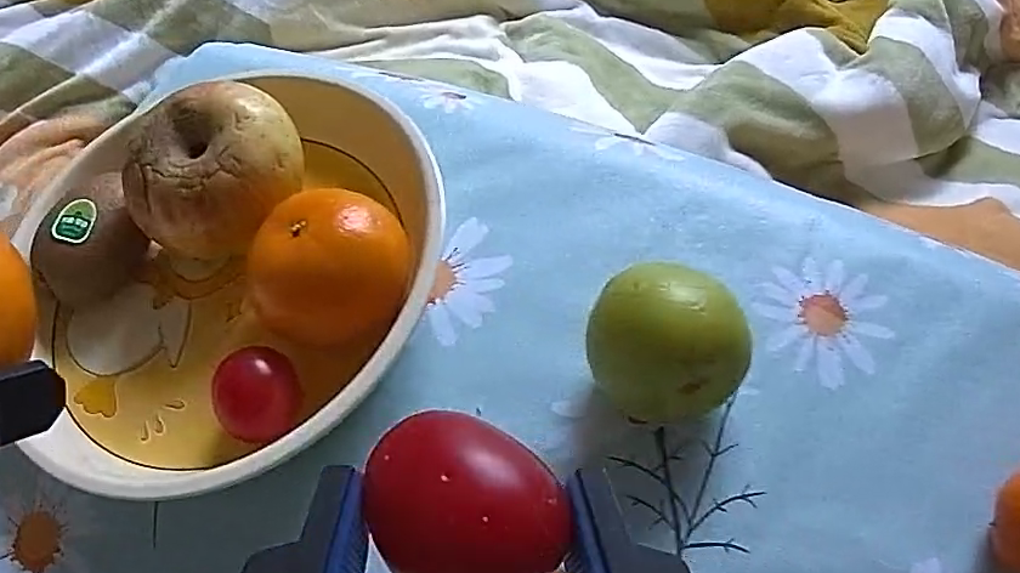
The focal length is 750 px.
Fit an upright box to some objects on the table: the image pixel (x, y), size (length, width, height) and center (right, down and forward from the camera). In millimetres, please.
1. green apple: [667, 342], [49, 38, 49], [50, 24, 234] mm

